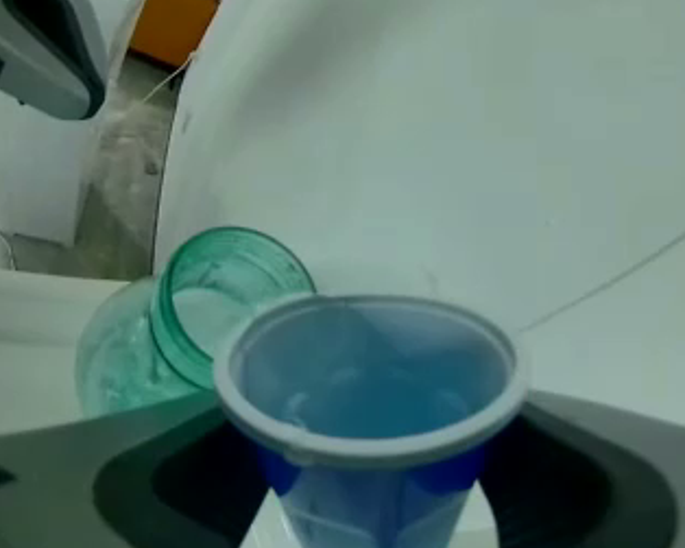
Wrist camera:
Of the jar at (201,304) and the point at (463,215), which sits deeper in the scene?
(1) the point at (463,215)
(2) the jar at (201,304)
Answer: 1
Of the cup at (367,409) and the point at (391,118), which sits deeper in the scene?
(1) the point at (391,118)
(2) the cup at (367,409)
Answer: 1
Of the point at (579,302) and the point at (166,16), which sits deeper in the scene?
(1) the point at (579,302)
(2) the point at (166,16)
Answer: 2
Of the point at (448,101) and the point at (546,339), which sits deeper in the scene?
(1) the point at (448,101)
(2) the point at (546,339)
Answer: 1
